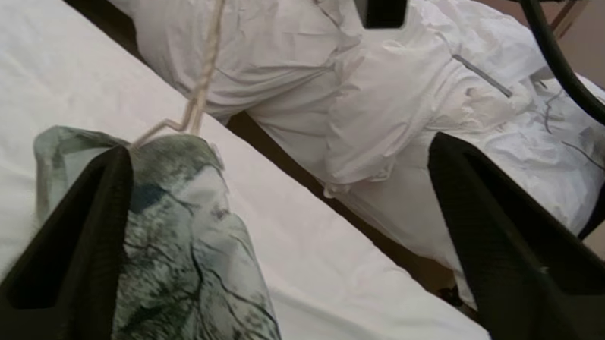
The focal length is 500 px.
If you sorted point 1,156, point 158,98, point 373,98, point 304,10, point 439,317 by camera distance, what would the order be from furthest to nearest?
point 304,10 → point 373,98 → point 158,98 → point 439,317 → point 1,156

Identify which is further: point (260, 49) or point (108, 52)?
point (260, 49)

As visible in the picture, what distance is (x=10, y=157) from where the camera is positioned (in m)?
0.525

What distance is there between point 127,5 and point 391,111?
0.917 meters

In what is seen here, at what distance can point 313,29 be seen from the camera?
1134 millimetres

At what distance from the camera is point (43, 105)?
24.09 inches

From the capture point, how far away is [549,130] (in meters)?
1.216

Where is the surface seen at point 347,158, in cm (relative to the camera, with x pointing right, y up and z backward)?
(8.7, 2.5, -105.2)

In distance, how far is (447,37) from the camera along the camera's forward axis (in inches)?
48.14

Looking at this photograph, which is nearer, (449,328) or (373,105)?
(449,328)

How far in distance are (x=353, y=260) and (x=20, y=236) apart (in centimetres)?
37.5

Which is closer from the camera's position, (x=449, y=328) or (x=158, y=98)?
(x=449, y=328)

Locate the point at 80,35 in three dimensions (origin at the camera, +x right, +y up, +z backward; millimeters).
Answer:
(-372, 227, -783)

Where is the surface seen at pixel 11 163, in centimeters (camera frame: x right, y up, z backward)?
(-33.2, 0.8, -52.0)

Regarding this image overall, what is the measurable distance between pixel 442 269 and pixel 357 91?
59.8 centimetres

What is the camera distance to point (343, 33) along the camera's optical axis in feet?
3.596

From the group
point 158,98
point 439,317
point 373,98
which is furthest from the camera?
point 373,98

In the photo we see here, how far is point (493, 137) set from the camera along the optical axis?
107.6cm

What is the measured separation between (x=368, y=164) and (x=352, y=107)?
0.124 m

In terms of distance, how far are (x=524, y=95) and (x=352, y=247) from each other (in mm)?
781

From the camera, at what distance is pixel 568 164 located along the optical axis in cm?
112.0

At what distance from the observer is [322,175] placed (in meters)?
1.202

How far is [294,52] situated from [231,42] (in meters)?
0.174
